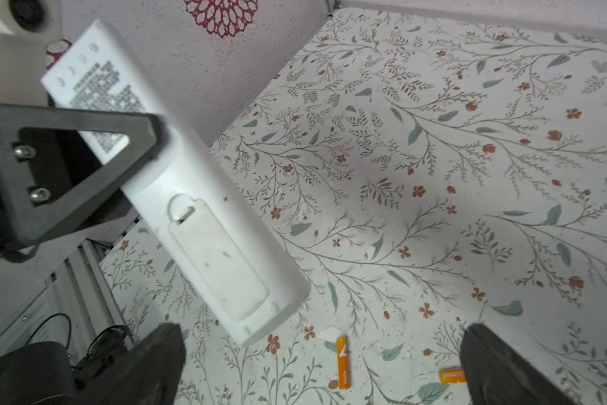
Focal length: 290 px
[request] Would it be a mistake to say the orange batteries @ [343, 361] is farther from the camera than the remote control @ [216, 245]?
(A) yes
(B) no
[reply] B
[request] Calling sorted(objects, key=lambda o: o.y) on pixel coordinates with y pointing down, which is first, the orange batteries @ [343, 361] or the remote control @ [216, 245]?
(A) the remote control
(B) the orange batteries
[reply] A
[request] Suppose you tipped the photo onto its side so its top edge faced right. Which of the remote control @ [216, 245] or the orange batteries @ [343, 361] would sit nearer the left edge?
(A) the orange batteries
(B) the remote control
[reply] A
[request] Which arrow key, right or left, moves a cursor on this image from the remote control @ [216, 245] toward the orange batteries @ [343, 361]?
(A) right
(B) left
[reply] A
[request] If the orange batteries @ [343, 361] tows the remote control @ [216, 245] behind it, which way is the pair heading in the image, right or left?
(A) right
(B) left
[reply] A
